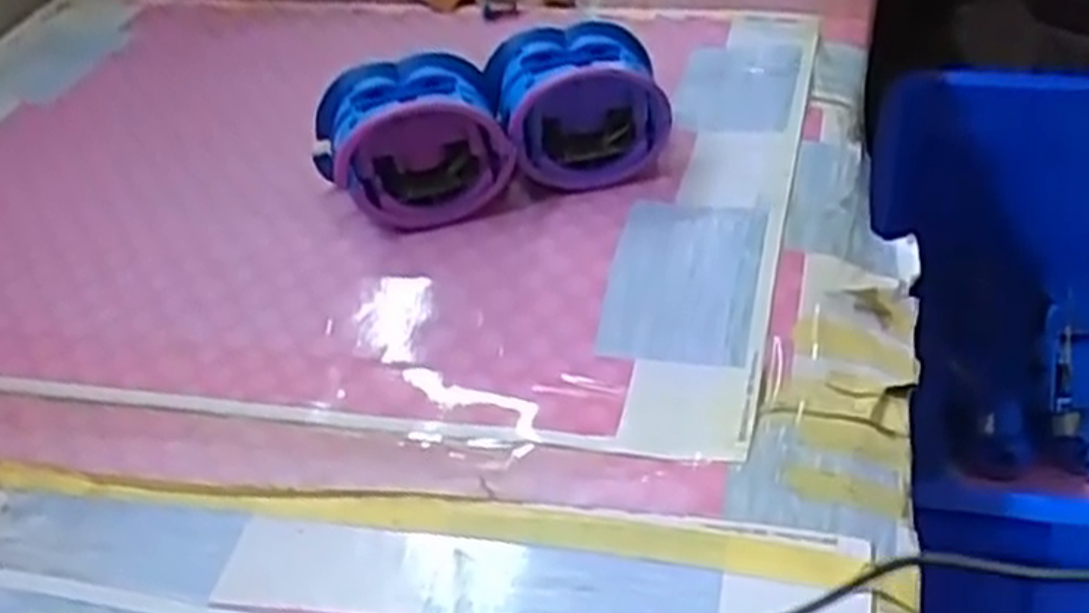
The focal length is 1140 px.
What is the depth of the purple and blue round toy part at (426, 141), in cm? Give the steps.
Endpoints: (312, 151), (515, 151)
Actual size: about 10.0 cm
Apparent size = 515 - 312 = 203 px
Distance = focal length * actual size / apparent size = 1140 * 10.0 / 203 = 56.2 cm
